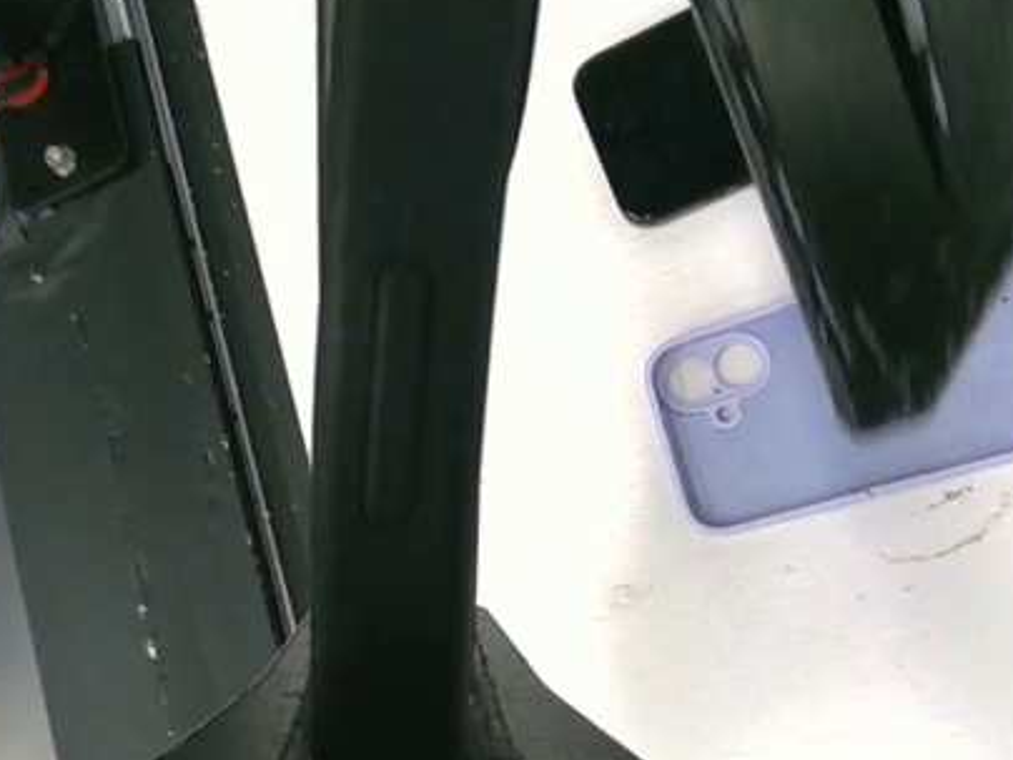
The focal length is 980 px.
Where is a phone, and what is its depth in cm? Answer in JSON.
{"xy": [650, 101], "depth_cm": 36.6}
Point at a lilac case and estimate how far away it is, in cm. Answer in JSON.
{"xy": [763, 447], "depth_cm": 35.4}
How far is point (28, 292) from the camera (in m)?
0.47
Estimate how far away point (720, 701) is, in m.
0.36
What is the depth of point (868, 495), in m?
0.34
